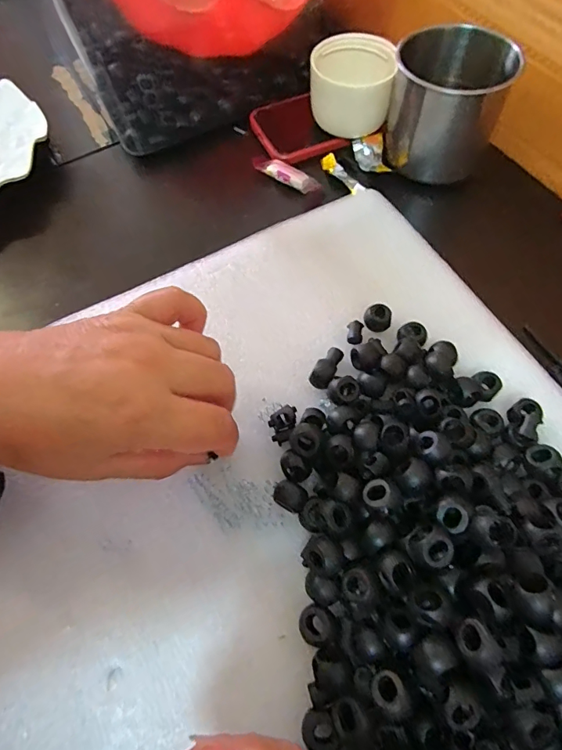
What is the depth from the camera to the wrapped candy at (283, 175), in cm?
35.8
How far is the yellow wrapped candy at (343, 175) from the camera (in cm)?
36.0
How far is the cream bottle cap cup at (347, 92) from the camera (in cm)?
36.6
